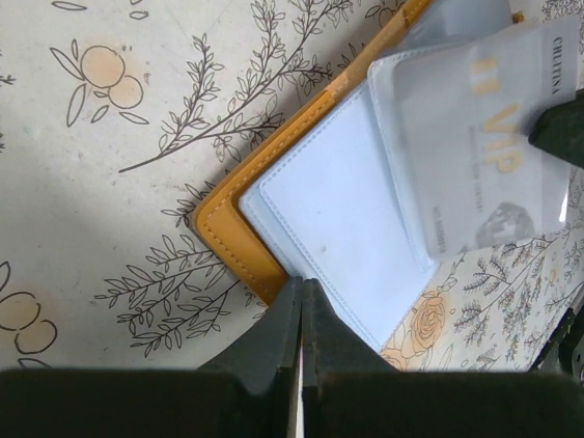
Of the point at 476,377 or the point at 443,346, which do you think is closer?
the point at 476,377

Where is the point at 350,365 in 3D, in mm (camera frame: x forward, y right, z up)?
(77, 10, -26)

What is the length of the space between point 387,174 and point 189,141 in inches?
2.91

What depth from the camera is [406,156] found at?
6.25 inches

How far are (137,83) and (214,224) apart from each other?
42mm

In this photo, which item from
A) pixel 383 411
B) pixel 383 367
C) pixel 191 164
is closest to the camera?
pixel 383 411

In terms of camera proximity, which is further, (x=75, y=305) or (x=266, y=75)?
(x=266, y=75)

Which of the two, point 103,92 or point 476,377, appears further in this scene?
point 103,92

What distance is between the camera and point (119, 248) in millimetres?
117

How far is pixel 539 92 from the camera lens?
5.57 inches

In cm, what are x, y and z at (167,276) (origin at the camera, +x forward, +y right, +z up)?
(12.6, -3.5, -1.6)

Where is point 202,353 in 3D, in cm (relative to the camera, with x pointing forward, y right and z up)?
(13.6, -2.7, -4.1)

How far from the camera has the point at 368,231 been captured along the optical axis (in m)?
0.161

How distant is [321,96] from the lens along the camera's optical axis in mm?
142

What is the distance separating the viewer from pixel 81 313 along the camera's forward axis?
11.3 cm

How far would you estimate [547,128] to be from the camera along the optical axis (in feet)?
0.462

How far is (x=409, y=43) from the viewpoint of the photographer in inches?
6.14

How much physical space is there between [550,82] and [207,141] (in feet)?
0.358

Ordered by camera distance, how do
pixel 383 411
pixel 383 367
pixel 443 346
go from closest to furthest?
pixel 383 411 < pixel 383 367 < pixel 443 346

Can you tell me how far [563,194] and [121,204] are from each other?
0.152m

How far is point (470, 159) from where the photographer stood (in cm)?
15.5

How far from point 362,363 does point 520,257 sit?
217mm

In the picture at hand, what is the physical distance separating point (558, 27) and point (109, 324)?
15.5 centimetres
